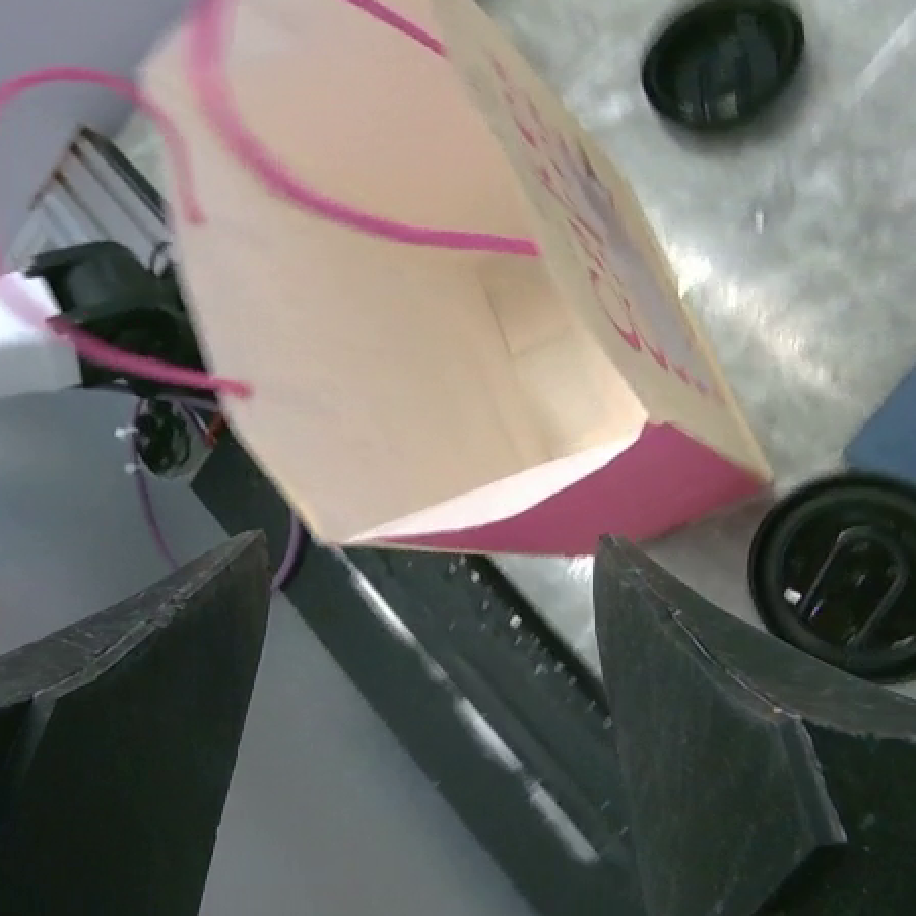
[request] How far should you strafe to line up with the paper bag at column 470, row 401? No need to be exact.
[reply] right: 1 centimetre
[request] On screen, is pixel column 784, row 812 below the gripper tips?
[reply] yep
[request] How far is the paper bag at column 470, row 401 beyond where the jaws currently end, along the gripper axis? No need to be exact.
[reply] 21 centimetres
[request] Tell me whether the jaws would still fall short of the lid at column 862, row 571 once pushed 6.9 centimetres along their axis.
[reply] yep
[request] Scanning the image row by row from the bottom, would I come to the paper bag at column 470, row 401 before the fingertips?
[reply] nope
